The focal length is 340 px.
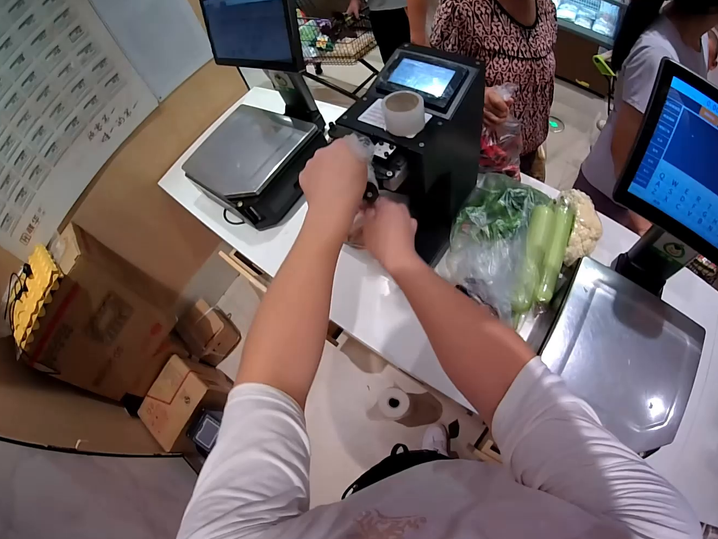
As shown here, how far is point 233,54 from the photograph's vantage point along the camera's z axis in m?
1.06

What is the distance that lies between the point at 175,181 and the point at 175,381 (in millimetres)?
824

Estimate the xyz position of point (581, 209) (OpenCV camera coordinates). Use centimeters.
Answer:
(49.2, -12.7, 61.3)

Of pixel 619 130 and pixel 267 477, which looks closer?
pixel 267 477

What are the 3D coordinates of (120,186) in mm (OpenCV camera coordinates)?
(-859, -286, 950)

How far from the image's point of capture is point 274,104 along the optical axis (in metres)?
1.07

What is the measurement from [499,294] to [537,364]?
33.7 centimetres

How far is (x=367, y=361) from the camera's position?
4.964 ft

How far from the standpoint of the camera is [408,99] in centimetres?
41.4

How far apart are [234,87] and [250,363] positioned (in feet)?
4.17

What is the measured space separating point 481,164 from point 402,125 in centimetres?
43.3

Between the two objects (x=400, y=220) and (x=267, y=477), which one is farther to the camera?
(x=400, y=220)

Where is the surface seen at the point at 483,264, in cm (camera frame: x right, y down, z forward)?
(25.7, -0.9, 66.1)

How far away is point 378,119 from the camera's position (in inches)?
18.58

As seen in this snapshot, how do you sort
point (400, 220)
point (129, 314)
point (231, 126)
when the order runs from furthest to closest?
1. point (129, 314)
2. point (231, 126)
3. point (400, 220)

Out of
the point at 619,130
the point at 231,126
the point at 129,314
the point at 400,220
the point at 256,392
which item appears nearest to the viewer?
the point at 256,392

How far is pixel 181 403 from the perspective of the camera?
46.71 inches

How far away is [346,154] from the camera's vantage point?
1.308 feet

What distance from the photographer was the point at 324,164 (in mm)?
394

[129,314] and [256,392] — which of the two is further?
[129,314]

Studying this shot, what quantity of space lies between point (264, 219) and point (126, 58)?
2.722 feet

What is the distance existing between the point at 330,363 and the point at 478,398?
51.48 inches

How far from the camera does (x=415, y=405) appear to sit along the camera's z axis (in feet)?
4.31
